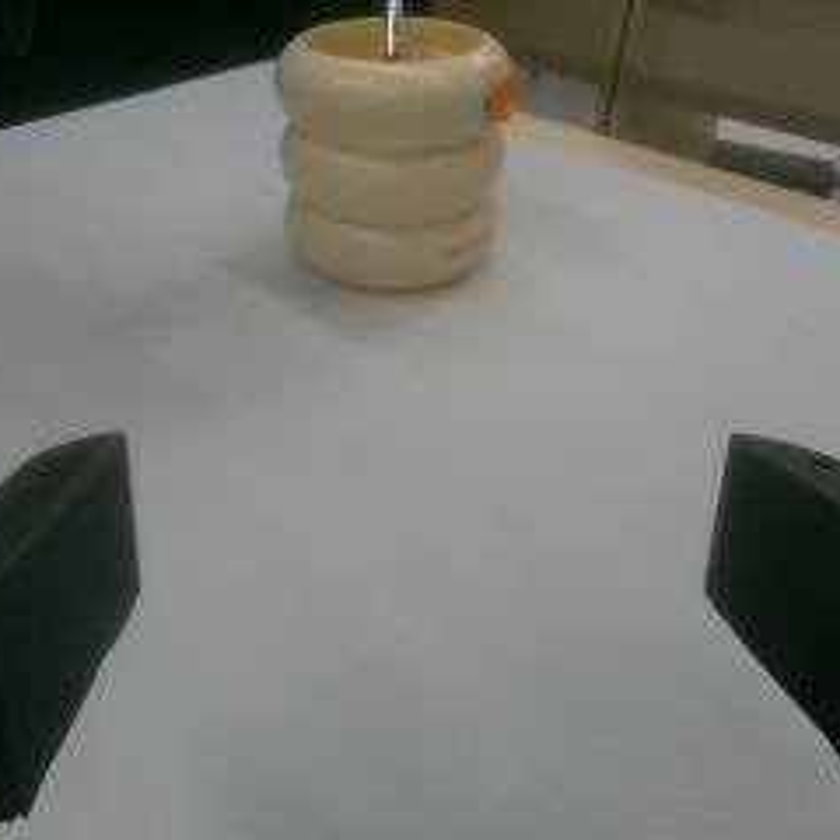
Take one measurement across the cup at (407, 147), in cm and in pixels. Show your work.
Actual size ≈ 9.6 cm
Edge pixels: (281, 147), (502, 147)
Size in pixels = 502 - 281 = 221 px
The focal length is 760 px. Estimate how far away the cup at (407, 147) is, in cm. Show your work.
Distance = focal length · actual size / size in pixels = 760 · 9.6 / 221 = 33.0 cm
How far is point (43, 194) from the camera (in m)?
0.43
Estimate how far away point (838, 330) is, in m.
0.33
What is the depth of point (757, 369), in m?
0.30
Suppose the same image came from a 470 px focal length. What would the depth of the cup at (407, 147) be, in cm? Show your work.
Distance = focal length · actual size / size in pixels = 470 · 9.6 / 221 = 20.4 cm
